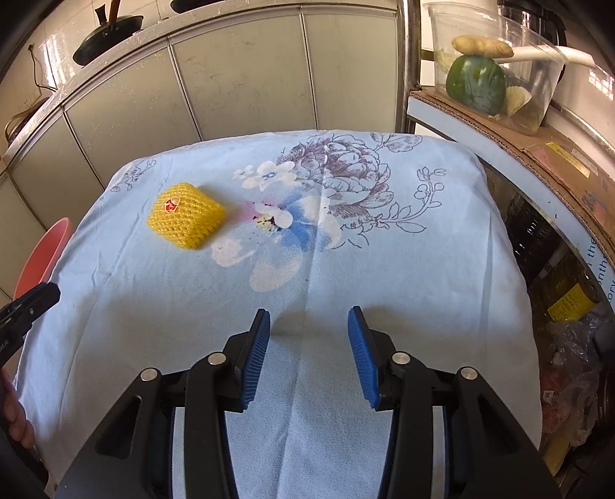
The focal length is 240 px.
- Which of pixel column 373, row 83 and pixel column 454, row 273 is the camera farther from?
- pixel column 373, row 83
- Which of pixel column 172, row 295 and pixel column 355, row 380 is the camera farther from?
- pixel column 172, row 295
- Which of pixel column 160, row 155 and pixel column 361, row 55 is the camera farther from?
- pixel column 361, row 55
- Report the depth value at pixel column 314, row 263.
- 6.2 inches
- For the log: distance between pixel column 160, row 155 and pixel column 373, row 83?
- 31.4 inches
